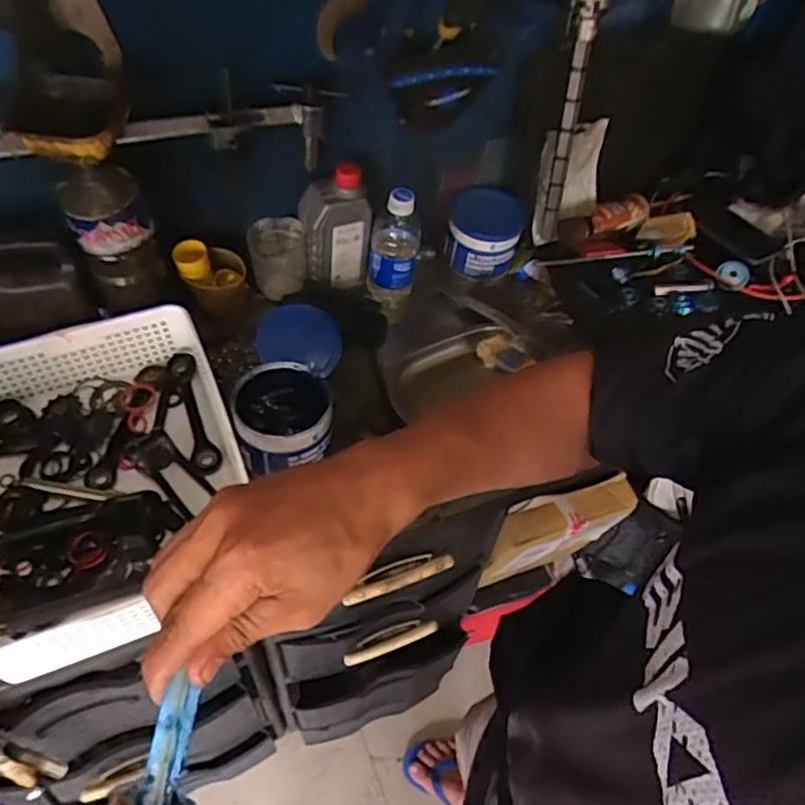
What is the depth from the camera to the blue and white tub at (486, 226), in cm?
92.3
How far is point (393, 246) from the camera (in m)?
0.80
